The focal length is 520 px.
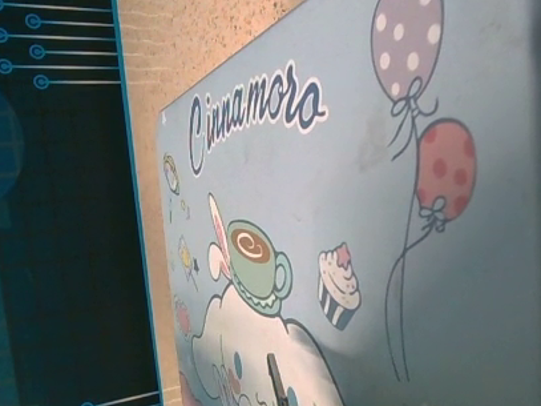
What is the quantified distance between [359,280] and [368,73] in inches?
1.37

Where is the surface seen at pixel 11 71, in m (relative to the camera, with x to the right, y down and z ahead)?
(-0.317, -0.160, 0.665)

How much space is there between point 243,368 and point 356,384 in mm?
51

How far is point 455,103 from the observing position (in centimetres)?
7.1

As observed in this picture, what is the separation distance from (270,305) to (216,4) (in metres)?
0.275

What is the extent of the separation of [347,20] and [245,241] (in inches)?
2.34

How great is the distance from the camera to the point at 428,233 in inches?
3.01

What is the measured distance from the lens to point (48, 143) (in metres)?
0.681

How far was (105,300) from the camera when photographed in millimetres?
704

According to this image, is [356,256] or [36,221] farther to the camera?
[36,221]

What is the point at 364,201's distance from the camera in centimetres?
8.9

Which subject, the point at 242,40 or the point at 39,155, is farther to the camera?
the point at 39,155

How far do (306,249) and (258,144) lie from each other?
2.9 cm

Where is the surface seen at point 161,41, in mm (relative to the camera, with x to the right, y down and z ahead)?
(-95, -141, 477)

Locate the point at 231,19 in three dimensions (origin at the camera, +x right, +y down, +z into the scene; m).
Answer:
(-0.023, -0.110, 0.325)

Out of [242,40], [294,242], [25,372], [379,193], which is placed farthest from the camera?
[25,372]

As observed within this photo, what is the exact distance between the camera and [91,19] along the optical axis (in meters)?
0.706

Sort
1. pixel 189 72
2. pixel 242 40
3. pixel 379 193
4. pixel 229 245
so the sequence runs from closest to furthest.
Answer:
pixel 379 193
pixel 229 245
pixel 242 40
pixel 189 72

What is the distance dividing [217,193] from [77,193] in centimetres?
60.0

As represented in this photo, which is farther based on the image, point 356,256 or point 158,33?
point 158,33

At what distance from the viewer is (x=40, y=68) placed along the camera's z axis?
0.679 m

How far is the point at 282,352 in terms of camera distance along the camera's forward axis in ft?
0.384

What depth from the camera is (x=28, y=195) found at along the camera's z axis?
67.0 centimetres
